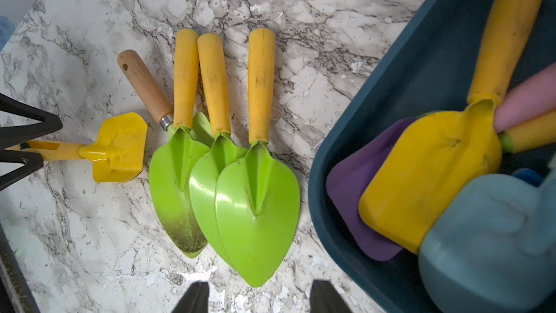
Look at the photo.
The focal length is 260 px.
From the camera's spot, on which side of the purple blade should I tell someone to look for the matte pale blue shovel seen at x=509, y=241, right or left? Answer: right
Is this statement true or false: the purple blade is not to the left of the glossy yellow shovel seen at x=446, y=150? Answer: false
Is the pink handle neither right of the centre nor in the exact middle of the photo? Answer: no
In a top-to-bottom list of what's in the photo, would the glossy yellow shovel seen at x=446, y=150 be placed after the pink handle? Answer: yes
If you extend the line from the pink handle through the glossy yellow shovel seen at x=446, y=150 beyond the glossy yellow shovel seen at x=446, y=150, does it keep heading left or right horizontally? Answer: left
